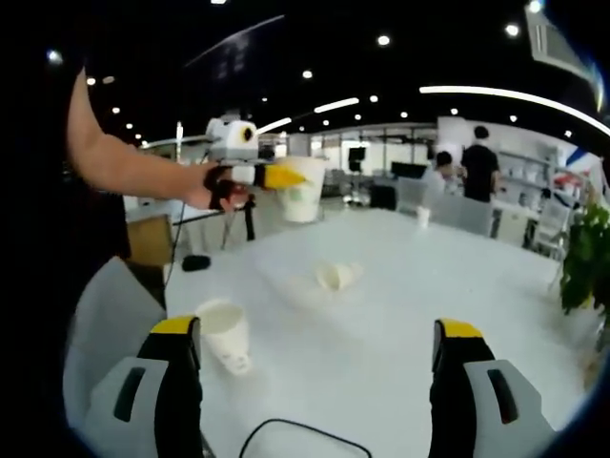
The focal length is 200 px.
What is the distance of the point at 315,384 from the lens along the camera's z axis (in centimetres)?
23.0

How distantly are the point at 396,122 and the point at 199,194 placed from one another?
19.694 ft

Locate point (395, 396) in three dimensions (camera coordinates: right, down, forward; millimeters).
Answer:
(110, 228, 194)

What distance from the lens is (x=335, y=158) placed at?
575.8cm

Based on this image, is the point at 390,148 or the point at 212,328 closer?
the point at 212,328

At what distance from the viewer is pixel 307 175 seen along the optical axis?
237mm

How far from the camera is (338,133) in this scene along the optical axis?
5.52m

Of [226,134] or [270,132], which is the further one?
[270,132]

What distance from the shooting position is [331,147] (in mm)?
5679

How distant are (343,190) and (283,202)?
18.911ft

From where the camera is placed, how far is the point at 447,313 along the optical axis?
1.125 ft

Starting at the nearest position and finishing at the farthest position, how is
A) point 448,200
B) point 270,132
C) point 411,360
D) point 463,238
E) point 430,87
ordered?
point 411,360 < point 463,238 < point 448,200 < point 430,87 < point 270,132

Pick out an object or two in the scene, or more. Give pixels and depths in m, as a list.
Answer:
- white counter (381, 315): 0.368 m
- upright cup (226, 334): 0.205 m

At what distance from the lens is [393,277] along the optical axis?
50.4cm

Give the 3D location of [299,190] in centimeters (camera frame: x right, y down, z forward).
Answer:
(-1.9, -5.1, 24.4)

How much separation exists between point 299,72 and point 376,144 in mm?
3301

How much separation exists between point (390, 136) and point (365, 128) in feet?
2.60

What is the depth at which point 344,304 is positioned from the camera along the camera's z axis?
407 mm
